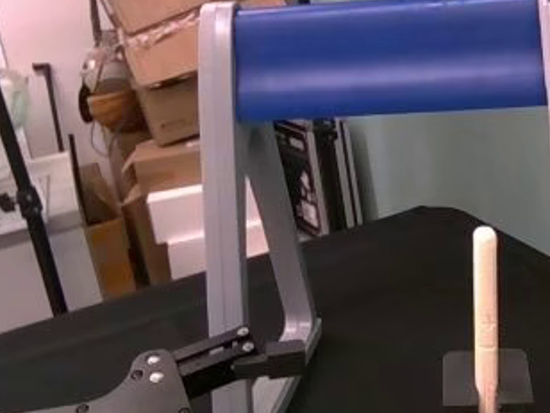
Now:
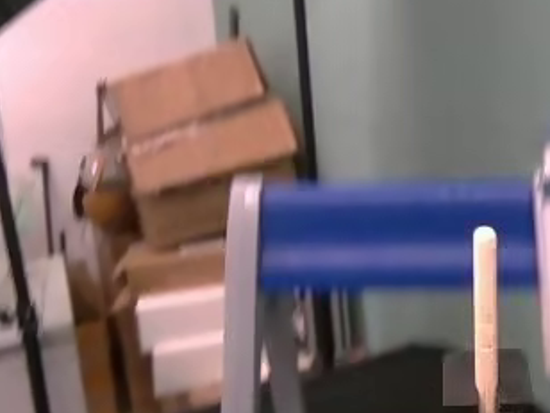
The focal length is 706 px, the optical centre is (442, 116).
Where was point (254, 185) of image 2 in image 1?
[225, 9]
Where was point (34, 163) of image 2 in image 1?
[36, 67]
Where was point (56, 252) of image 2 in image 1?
[64, 152]
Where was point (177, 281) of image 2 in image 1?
[186, 173]
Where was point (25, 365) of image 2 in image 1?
[32, 246]
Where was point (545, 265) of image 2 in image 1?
out of view
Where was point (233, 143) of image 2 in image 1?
hidden
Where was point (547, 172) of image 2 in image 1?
out of view
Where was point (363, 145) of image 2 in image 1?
hidden
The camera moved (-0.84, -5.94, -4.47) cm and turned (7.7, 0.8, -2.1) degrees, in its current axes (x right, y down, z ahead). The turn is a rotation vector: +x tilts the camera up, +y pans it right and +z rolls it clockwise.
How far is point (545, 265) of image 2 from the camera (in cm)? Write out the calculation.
Same point in image 1: out of view, so can't triangulate
Depth ≈ 42.3 cm
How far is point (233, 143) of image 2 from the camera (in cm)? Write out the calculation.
Same point in image 1: hidden, so can't triangulate
Depth ≈ 171.3 cm
